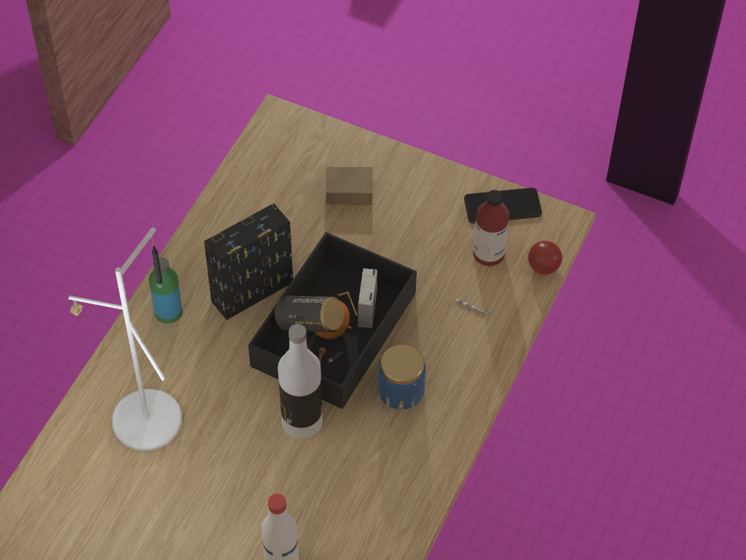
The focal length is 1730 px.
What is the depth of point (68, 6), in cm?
436.9
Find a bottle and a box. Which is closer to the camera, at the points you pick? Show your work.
Bottle: pixel (279, 531), depth ≈ 290.6 cm
Box: pixel (349, 185), depth ≈ 349.6 cm
Depths: 290.6 < 349.6
Closer: bottle
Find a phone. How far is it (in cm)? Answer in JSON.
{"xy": [513, 201], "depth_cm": 351.5}
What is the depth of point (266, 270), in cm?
331.3
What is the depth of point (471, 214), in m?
3.50
